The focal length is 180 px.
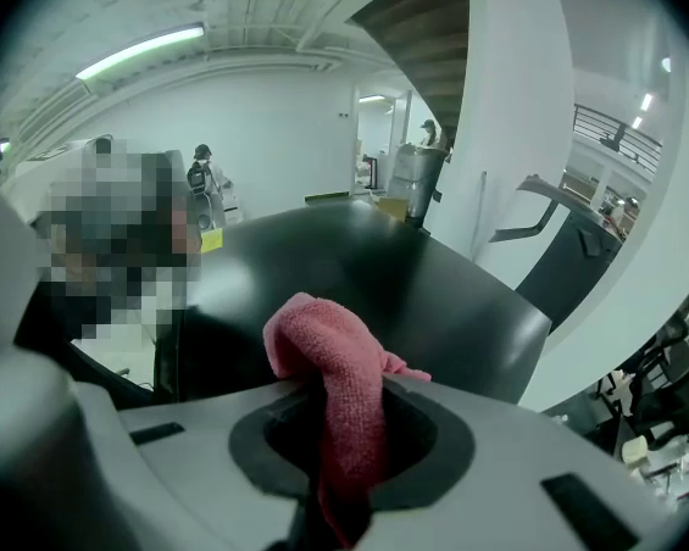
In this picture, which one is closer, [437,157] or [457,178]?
[457,178]

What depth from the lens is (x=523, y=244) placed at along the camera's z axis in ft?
2.588

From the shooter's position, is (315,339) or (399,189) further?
(399,189)

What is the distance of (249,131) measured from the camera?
2220 millimetres

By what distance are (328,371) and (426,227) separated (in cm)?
215.9

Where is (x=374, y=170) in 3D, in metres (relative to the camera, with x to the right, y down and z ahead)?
(0.625, -2.231, 3.570)

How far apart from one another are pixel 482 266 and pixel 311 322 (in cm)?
141.0

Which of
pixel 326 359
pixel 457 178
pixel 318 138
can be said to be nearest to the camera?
pixel 326 359

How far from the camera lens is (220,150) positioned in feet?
7.167

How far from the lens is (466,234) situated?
1.121 metres

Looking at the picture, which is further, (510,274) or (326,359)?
(510,274)

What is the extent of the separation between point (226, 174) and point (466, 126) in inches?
123.63

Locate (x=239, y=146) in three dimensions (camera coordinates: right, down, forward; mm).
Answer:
(-1606, -1964, 2297)

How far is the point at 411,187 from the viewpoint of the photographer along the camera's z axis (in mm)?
2083

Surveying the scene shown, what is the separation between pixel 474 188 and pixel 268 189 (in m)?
3.048

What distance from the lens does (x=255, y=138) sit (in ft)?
7.652

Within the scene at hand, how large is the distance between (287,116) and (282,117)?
0.266ft

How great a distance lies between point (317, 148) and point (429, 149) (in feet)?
6.408

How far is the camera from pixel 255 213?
10.019 ft

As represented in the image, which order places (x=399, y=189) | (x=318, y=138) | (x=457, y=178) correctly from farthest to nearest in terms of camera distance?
(x=318, y=138)
(x=399, y=189)
(x=457, y=178)

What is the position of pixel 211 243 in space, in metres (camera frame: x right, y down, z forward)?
(-0.221, -0.055, 0.270)

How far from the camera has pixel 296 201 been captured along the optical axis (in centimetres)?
330.1

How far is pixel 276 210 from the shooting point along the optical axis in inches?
126.18
